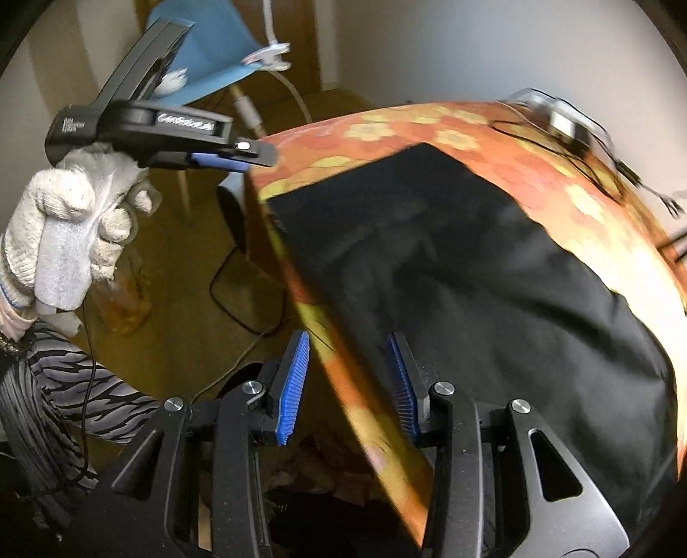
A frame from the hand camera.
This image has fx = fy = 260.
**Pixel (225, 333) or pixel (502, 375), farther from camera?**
pixel (225, 333)

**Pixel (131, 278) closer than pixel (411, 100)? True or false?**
True

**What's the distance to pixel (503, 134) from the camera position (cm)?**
32.8

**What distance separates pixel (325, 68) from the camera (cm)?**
137.5

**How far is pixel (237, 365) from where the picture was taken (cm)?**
51.5

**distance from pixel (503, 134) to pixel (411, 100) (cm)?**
75.5

